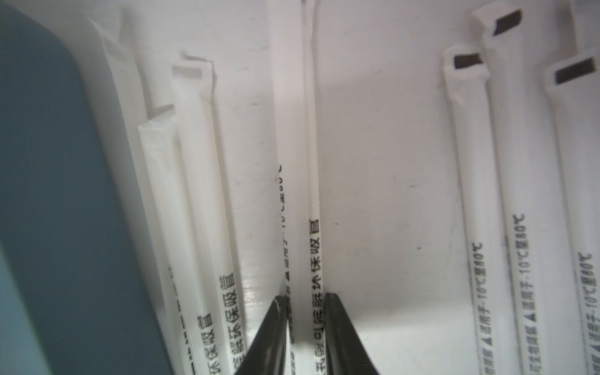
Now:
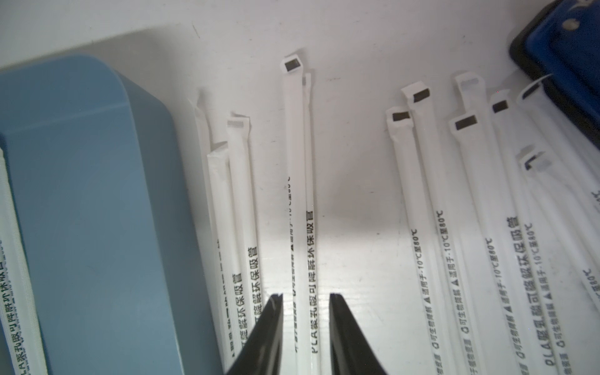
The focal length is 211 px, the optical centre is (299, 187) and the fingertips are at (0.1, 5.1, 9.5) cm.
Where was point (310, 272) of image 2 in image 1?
[315, 310]
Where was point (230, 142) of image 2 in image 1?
[178, 105]
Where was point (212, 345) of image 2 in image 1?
out of view
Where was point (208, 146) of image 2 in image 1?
[142, 112]
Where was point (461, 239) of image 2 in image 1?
[544, 255]
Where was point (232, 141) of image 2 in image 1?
[183, 102]
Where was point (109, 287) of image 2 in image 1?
out of view
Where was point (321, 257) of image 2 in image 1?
[332, 286]
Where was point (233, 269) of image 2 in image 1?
[197, 309]
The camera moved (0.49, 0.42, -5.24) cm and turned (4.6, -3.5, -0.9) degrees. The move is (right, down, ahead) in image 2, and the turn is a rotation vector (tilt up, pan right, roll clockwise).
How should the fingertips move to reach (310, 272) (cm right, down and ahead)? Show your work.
Match in image 1: (315, 310)
Lens distortion: small
Corrected for the turn = (315, 310) rotated by (-4.6, 3.5, 0.9) degrees = (327, 335)
Parallax in y = 335 - 272 = 63 px
Pixels from centre = 335 - 187 = 148 px
Depth = (focal length * move down - pixels from centre * move ahead) / parallax = (211 * 0.42 - 148 * (-5.24)) / 63 = (88.62 - (-775.52)) / 63 = 864.14 / 63 = 13.7 cm
Right of the camera ≈ 0.7 cm
Down from the camera ≈ 5.2 cm
Offset = (right, down, depth) - fingertips = (0.7, 5.2, 13.7) - (0.1, 5.1, 9.5) = (0.6, 0.1, 4.2) cm
Would the fingertips close on that exact spot? no
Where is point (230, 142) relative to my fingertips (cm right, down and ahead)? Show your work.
Match in image 1: (178, 105)
Lens distortion: small
Corrected for the turn = (178, 105) rotated by (-4.6, 3.5, 0.9) degrees = (199, 125)
Parallax in x = 199 - 230 = -31 px
Pixels from centre = 199 - 299 = -100 px
Depth = (focal length * move right - pixels from centre * move ahead) / parallax = (211 * 0.49 - (-100) * (-5.24)) / (-31) = (103.39 - 524) / (-31) = -420.61 / (-31) = 13.6 cm
Right of the camera ≈ -4.5 cm
Down from the camera ≈ -2.7 cm
Offset = (right, down, depth) - fingertips = (-4.5, -2.7, 13.6) - (0.1, 5.1, 9.5) = (-4.6, -7.8, 4.1) cm
Would the fingertips close on that exact spot? no
